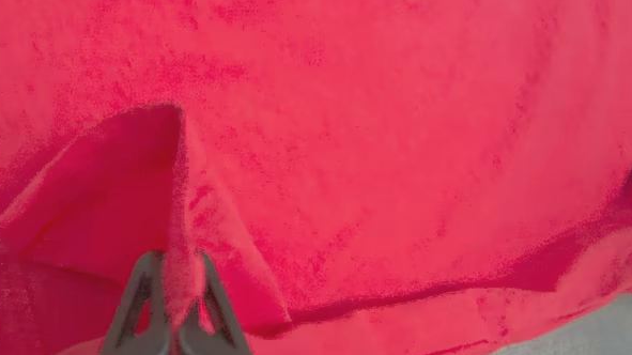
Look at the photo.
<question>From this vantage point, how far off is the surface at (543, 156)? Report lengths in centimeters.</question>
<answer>It's about 27.1 centimeters away.</answer>
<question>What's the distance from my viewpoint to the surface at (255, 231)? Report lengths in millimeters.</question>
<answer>Roughly 166 millimeters.</answer>
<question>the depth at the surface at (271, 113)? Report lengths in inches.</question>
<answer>Maybe 7.0 inches.</answer>
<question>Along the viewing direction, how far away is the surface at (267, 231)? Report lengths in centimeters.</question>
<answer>It's roughly 17.1 centimeters from the lens.</answer>
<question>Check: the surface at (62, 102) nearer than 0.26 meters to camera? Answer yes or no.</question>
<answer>Yes</answer>
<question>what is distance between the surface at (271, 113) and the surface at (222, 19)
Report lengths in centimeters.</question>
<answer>Roughly 3.3 centimeters.</answer>
